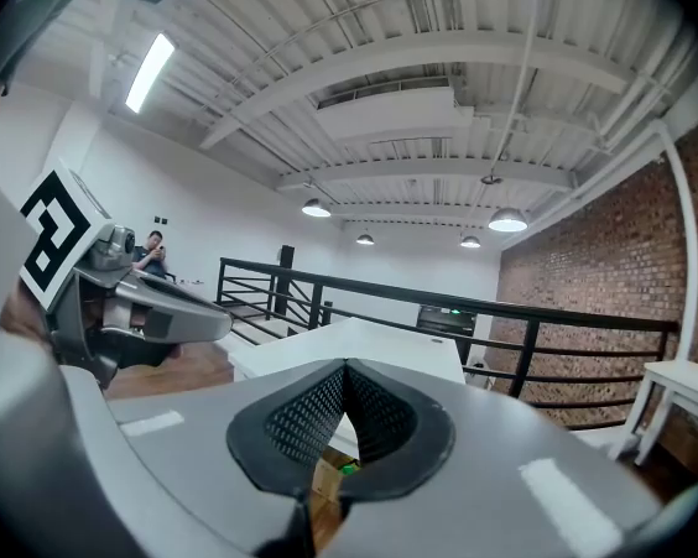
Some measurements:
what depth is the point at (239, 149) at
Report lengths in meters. 2.881 meters.
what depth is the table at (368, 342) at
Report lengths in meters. 0.765 meters.
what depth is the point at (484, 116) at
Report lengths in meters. 1.216 meters.
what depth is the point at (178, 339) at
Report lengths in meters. 0.110 meters.
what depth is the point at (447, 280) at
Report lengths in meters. 5.755 meters.
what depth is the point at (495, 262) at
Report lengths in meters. 5.133 meters.
